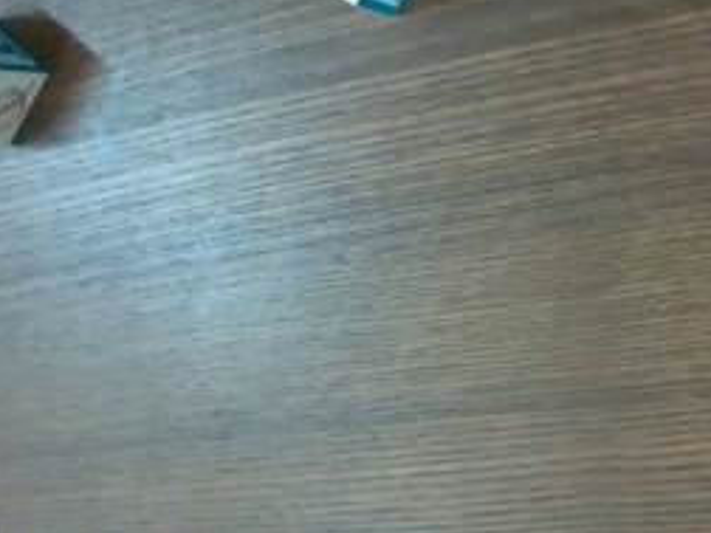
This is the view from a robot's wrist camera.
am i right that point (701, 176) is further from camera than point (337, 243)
nope
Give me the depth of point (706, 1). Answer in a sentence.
From the viewpoint of this photo, point (706, 1) is 22.3cm away.
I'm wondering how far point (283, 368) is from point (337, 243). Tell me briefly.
Straight-line distance, point (337, 243) to point (283, 368): 4.3cm.
